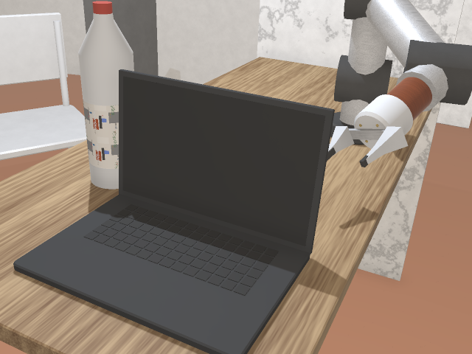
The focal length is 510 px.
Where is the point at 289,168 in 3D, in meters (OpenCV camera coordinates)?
(0.074, -0.012, 0.703)

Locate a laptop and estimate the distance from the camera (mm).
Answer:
(198,213), 799 mm

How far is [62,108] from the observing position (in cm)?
219.5

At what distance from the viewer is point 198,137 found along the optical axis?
0.756 meters

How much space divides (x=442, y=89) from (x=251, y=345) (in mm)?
548

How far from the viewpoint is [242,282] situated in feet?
2.170

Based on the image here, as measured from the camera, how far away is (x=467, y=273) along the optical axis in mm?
2006

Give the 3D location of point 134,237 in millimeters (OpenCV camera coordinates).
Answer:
(-149, 89, 747)

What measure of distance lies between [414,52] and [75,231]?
0.630 m

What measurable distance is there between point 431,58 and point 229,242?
0.467 m

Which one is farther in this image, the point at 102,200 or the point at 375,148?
the point at 102,200

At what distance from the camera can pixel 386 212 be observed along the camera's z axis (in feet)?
6.102

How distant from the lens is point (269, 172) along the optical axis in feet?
2.360

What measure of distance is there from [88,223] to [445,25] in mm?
1265

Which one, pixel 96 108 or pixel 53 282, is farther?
pixel 96 108

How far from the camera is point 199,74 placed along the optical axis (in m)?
4.085

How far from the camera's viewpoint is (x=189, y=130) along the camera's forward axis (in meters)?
0.759

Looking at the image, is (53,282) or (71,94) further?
(71,94)
